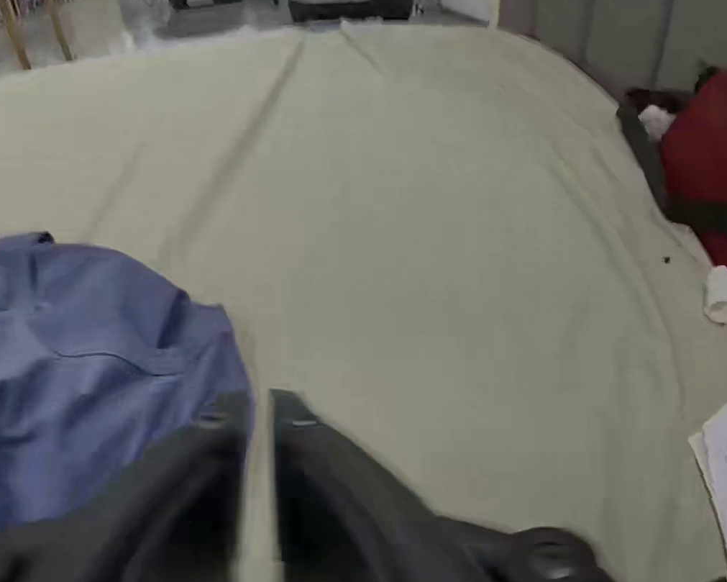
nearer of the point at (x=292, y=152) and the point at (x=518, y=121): point at (x=292, y=152)
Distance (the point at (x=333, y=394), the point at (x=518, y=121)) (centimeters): 41
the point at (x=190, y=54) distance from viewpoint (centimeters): 60
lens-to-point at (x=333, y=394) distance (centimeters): 23
